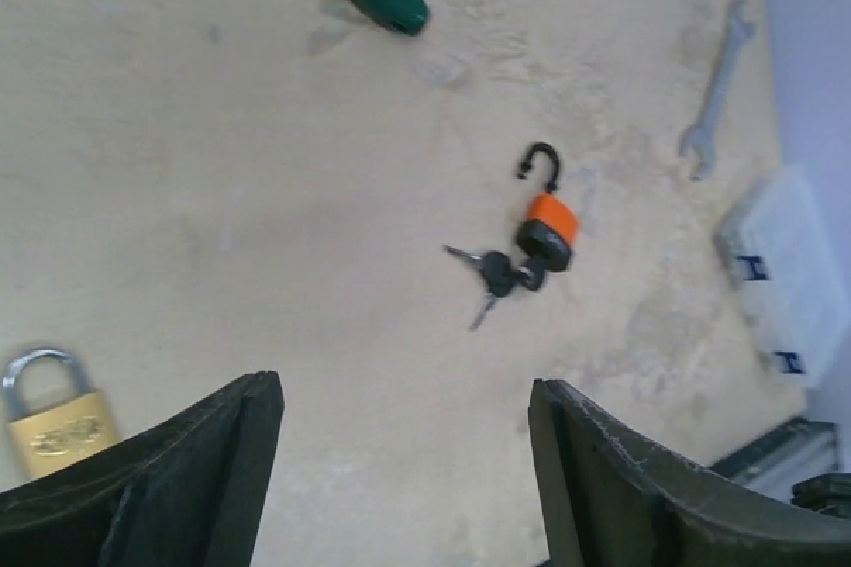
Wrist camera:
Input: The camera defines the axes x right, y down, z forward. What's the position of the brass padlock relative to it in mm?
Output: (-169, 65, 272)
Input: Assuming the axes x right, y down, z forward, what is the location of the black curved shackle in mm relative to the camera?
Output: (78, -107, 455)
